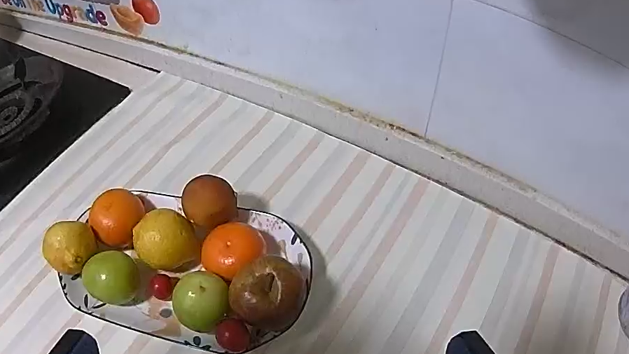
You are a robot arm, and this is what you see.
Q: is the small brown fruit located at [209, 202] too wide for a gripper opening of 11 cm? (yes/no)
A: no
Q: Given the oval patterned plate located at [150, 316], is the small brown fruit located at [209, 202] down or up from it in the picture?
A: up
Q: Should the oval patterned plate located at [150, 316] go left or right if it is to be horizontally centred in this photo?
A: right
